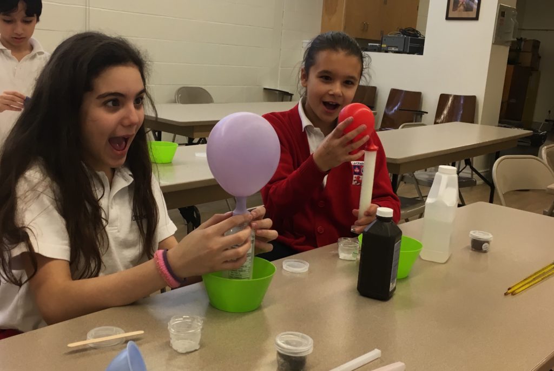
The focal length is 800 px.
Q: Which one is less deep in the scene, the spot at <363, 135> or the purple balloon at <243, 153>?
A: purple balloon at <243, 153>
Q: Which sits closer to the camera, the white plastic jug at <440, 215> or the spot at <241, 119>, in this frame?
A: spot at <241, 119>
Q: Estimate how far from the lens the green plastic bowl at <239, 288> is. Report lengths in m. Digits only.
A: 1.46
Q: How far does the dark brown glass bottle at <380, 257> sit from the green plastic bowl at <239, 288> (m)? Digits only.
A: 0.30
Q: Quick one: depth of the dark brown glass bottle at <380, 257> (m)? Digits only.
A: 1.57
